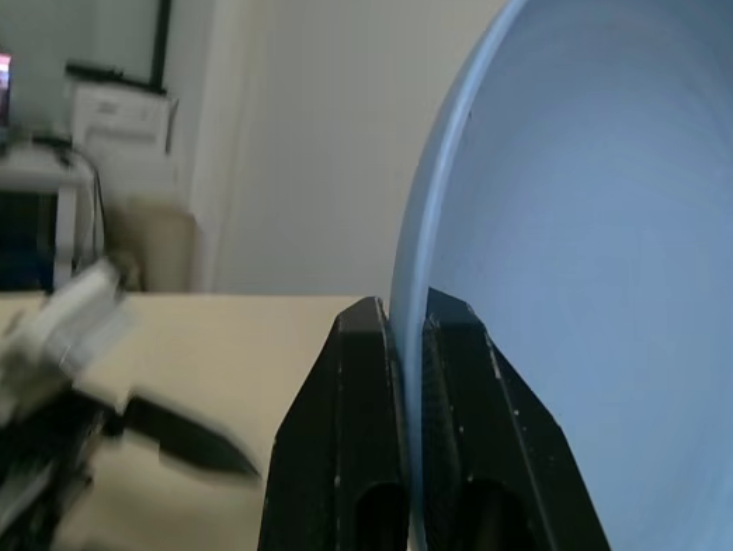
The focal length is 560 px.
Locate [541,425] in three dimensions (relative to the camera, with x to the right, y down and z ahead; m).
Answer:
(0.021, 0.018, 0.066)

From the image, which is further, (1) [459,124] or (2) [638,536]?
(2) [638,536]

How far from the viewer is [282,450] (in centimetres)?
6.3

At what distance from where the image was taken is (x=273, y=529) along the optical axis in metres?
0.058

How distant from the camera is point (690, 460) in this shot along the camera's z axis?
160mm

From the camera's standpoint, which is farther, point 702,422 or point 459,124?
point 702,422

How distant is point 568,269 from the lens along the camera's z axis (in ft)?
0.433

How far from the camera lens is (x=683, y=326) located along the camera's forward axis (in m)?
0.159

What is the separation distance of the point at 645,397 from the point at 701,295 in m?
0.037

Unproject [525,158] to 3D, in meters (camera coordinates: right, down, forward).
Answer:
(0.035, -0.026, 0.124)

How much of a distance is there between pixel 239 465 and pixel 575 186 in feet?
0.712

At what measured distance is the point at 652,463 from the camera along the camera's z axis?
0.499ft

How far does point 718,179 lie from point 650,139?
0.115 feet

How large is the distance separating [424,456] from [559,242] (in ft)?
0.255

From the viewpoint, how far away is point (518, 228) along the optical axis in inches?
4.88

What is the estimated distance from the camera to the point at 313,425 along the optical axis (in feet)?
0.213

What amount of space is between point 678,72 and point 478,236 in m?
0.085

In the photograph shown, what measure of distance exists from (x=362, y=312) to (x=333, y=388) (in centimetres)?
1.4

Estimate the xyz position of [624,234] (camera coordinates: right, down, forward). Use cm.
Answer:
(6.6, -1.1, 14.3)

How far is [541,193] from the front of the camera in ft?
0.419

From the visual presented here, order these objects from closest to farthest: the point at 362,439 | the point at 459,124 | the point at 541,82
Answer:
the point at 362,439, the point at 459,124, the point at 541,82

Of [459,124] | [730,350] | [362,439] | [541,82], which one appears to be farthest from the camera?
[730,350]

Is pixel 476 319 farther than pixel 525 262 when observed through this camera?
No
